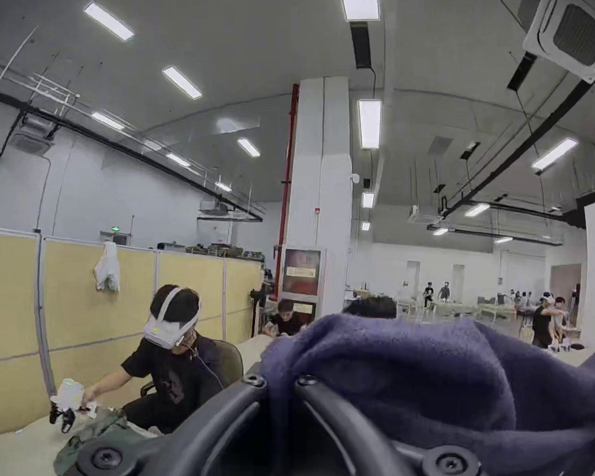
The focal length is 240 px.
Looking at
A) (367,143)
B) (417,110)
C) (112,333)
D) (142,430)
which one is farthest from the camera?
(417,110)

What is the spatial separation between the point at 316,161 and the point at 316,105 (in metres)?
1.291

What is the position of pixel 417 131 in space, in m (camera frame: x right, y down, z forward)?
(3.316, -2.982, 5.782)

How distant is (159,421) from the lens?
0.827 metres

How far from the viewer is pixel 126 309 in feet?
4.609

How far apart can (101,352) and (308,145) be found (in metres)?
4.255

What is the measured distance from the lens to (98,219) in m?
6.440

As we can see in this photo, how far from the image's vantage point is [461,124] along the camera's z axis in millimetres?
4825

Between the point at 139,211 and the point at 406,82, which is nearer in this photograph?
the point at 406,82

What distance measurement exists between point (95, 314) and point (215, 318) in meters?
1.446

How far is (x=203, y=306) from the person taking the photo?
2.296 m

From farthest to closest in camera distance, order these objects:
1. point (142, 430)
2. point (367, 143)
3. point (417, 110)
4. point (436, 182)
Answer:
point (436, 182) > point (417, 110) > point (367, 143) > point (142, 430)

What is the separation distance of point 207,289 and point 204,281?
0.299 ft

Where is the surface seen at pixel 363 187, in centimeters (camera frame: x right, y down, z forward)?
(266.5, -205.3, 936.9)

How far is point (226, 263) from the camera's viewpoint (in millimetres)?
2785

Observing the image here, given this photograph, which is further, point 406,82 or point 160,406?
point 406,82

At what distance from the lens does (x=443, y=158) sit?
6772 millimetres

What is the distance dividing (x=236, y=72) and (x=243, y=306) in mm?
4750

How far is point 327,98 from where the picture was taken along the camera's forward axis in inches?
170.65

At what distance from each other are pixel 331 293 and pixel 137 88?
6509 mm

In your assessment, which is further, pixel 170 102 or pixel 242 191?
pixel 242 191

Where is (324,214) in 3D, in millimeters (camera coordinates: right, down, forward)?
(447, -404, 4021)

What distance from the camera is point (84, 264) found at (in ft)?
3.652
